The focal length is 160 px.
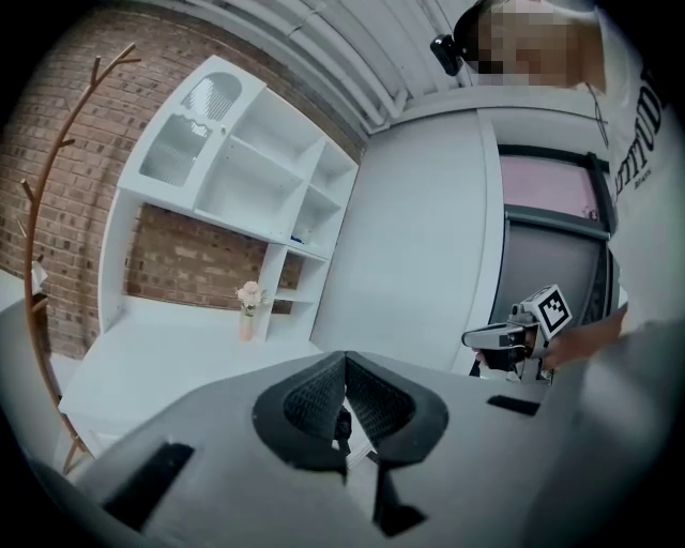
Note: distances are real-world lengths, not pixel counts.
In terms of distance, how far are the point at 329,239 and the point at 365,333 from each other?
0.660m

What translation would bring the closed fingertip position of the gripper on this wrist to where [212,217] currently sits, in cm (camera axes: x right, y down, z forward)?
(-47.5, -25.8, 36.2)

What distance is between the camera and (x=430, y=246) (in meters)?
0.884

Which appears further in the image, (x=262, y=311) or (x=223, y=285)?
(x=223, y=285)

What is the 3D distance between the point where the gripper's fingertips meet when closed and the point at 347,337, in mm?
1100

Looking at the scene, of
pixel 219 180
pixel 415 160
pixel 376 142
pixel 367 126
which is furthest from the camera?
pixel 376 142

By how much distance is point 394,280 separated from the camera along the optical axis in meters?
0.995

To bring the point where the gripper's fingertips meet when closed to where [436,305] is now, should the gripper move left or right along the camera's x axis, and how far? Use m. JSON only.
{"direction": "right", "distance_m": 0.507}

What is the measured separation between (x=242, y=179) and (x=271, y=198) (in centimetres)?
18.7

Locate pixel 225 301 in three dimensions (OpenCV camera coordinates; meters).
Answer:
(-0.672, 0.154, 0.805)

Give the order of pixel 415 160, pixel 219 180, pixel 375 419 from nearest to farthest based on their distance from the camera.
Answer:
pixel 375 419 → pixel 219 180 → pixel 415 160

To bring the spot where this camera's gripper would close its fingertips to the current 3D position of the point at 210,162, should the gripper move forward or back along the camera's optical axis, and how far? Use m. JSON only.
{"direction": "forward", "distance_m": 0.288}

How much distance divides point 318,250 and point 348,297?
0.484 m

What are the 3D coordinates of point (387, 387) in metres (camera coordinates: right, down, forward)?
(0.022, 0.055, 0.067)

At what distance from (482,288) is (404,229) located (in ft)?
1.924

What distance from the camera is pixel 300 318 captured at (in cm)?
97.4

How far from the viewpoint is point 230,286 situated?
818mm

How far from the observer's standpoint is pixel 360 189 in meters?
1.323

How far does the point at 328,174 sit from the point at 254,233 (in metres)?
0.734

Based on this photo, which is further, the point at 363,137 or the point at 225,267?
the point at 363,137

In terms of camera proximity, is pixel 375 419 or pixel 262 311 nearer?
pixel 375 419

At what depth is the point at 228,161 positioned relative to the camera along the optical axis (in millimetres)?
587

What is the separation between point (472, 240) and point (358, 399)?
990 mm

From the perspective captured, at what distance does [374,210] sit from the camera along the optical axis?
119.0cm

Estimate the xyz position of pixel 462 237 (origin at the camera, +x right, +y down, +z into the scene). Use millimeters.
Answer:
(674, -210, 773)

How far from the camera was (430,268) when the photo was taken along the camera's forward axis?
0.865 metres

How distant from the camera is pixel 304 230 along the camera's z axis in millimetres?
910
